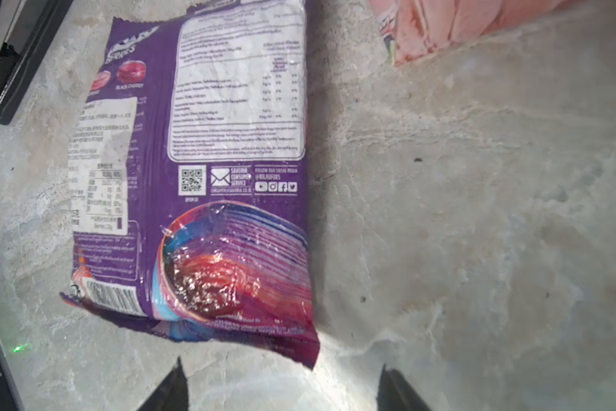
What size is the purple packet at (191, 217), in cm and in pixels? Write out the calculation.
True span: about 14.0 cm
Opposite edges: (190, 340), (194, 7)
Apparent span = sqrt((194 - 190)^2 + (340 - 7)^2) = 333 px
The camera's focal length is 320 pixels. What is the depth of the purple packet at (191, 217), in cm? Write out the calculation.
Depth = focal length * true span / apparent span = 320 * 14.0 / 333 = 13.5 cm
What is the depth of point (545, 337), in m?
0.107
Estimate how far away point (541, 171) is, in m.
0.110
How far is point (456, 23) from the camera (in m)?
0.101
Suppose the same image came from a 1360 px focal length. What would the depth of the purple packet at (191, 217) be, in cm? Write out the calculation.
Depth = focal length * true span / apparent span = 1360 * 14.0 / 333 = 57.2 cm
